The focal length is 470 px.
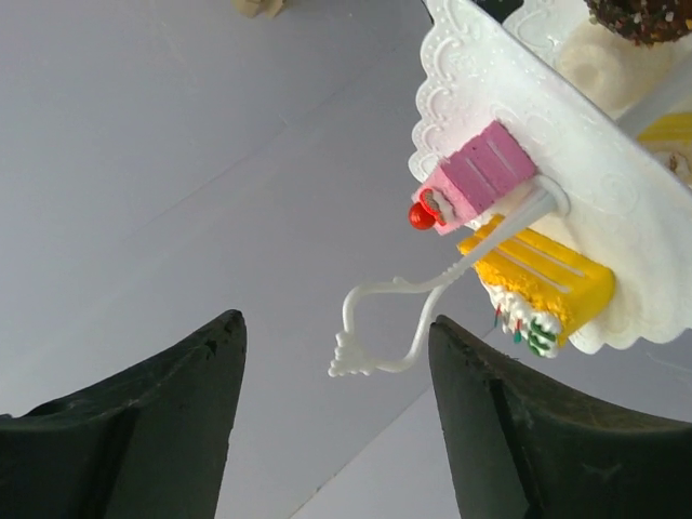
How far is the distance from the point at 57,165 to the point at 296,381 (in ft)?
1.29

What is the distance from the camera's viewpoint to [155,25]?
1.690 ft

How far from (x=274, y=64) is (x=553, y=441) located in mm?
571

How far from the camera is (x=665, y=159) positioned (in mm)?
251

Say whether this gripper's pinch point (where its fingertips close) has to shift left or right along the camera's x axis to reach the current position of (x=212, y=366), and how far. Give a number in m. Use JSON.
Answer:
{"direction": "left", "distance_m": 0.029}

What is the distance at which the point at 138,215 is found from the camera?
0.56m

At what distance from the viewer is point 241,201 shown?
582mm

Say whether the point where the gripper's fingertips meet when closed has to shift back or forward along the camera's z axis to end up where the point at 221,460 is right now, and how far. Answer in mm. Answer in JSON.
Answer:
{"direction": "back", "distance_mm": 25}

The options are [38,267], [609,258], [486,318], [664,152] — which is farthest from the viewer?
[486,318]

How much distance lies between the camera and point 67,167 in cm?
52.5

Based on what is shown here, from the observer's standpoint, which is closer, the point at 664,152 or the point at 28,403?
the point at 664,152

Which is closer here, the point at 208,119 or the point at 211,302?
the point at 208,119

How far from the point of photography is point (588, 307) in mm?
203

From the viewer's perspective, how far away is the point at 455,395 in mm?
116

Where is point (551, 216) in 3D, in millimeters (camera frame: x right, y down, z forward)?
(91, -19, 206)

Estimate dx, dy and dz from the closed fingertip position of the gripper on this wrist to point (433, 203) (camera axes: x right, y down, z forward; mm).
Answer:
(42, -44, 58)

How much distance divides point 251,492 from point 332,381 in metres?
0.19

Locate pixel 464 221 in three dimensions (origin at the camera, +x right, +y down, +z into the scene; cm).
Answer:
(5.2, -1.7, 20.5)

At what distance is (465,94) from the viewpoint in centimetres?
19.7

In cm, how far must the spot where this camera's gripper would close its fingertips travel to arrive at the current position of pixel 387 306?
51.5

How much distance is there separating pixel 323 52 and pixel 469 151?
17.35 inches

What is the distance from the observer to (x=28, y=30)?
0.49 m

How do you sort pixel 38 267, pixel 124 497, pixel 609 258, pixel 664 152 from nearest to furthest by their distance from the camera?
1. pixel 124 497
2. pixel 609 258
3. pixel 664 152
4. pixel 38 267

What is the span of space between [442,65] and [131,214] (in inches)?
18.43

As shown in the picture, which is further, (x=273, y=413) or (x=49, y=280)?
(x=273, y=413)

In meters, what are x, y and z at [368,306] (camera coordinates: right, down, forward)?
(0.031, 0.065, 0.651)

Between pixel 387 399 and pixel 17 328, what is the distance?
487 millimetres
